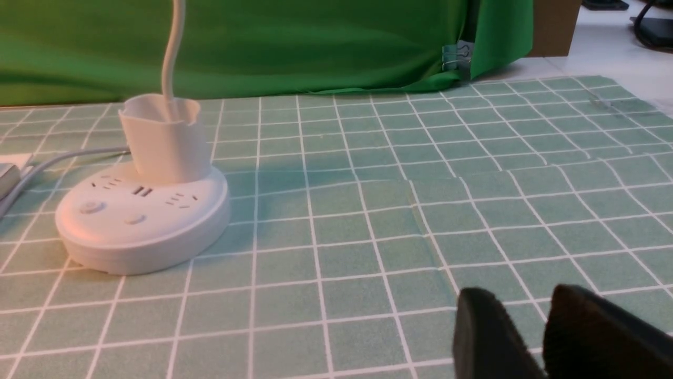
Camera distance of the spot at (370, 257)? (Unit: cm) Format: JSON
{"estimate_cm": 36.8}
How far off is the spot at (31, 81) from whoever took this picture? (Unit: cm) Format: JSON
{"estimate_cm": 61.0}
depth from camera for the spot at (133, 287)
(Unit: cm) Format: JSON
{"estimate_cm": 34.7}
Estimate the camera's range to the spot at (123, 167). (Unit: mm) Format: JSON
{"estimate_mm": 428}
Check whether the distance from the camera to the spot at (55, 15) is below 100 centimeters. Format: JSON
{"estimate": true}
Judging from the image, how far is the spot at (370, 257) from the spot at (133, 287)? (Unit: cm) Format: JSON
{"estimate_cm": 17.6}
